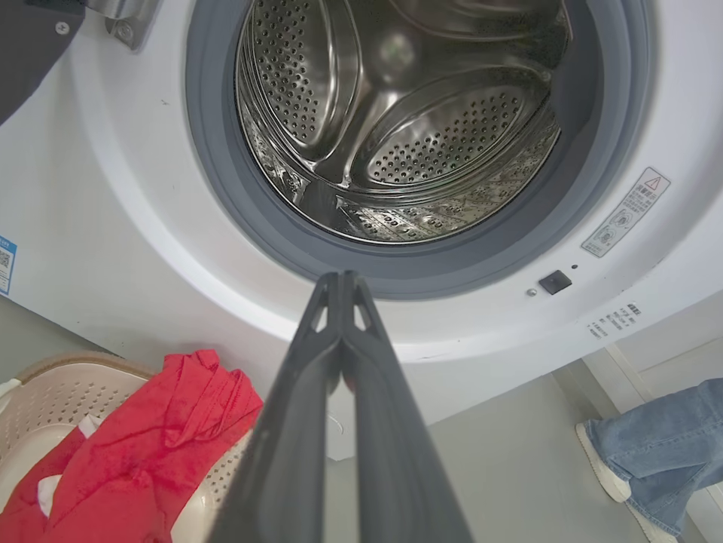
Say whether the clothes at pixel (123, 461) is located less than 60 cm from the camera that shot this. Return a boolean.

true

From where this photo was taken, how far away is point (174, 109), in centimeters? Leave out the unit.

28.6

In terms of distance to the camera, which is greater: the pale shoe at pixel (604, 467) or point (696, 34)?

pale shoe at pixel (604, 467)

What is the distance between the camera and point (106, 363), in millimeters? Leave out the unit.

363

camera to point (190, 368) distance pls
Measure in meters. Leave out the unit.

0.389

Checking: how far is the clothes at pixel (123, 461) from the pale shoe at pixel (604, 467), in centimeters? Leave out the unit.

153.4

